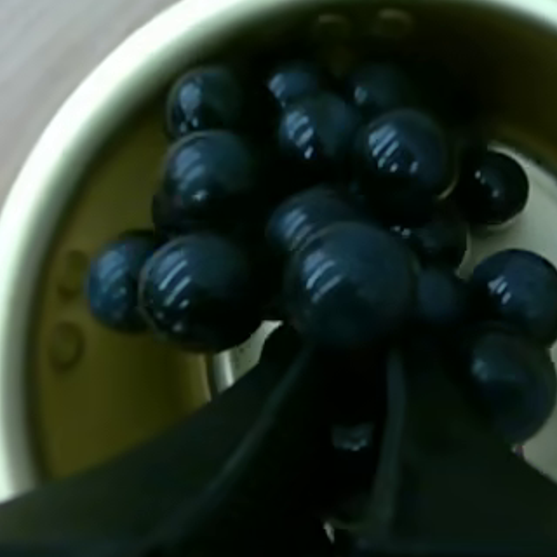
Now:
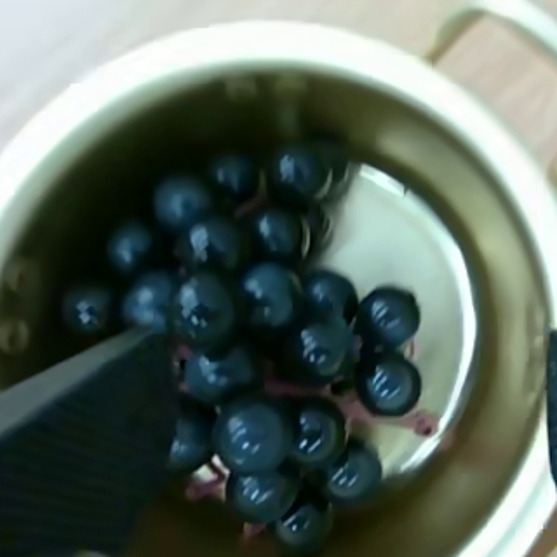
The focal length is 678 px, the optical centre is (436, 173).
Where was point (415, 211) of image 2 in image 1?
[553, 180]
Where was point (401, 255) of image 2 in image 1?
[536, 235]
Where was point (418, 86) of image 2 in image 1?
out of view
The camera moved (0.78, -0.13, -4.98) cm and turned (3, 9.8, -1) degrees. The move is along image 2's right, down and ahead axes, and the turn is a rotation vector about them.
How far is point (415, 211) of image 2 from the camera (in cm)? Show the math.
In image 1: (553, 180)
Lens distortion: small
Without the rotation = (553, 180) rotated by (-3, -9.8, 1) degrees = (436, 216)
Parallax in x = 436 - 415 = 21 px
Pixels from centre = 436 - 436 = 0 px
Depth = (focal length · move right - pixels from centre · move ahead) / parallax = (678 · 0.78 - 0 · (-4.98)) / 21 = (528.84 - 0) / 21 = 528.84 / 21 = 25.2 cm
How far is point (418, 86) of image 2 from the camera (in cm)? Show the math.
In image 1: out of view, so can't triangulate
Estimated depth ≈ 18.5 cm
